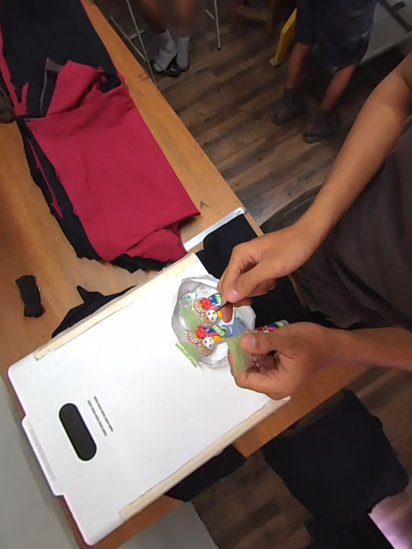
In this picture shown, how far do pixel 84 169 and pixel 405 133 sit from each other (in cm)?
78.7

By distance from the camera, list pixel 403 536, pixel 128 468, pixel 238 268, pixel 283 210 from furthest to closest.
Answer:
pixel 403 536 → pixel 283 210 → pixel 128 468 → pixel 238 268

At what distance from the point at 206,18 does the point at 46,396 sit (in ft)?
8.08

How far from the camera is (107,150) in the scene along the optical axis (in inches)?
29.95

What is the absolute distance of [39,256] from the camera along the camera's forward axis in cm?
76.9

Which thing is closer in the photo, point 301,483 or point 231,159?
point 301,483

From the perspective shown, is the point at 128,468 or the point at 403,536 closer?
the point at 128,468

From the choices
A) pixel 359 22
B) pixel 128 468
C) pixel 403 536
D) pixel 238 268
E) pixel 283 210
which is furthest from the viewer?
pixel 403 536

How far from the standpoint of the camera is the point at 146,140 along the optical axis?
795 mm

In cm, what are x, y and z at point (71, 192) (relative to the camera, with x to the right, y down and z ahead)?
(-40.3, -24.5, 70.2)

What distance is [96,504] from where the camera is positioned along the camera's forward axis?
0.46 metres

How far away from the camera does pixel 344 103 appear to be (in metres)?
1.58

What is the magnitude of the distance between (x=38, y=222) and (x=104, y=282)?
31.9 cm

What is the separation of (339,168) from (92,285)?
70.0 cm

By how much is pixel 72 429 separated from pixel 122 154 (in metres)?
0.78

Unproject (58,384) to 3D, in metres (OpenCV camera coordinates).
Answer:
(-0.325, 0.244, 0.519)

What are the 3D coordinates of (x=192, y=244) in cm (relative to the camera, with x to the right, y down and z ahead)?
(-4.3, -9.5, 74.7)

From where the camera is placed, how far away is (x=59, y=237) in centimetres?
76.9

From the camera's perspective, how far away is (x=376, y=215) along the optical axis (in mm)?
305

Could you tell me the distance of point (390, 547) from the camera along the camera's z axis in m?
1.09

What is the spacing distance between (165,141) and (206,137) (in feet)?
3.28

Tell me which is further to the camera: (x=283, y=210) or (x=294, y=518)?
(x=294, y=518)

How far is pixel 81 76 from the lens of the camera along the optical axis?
687mm
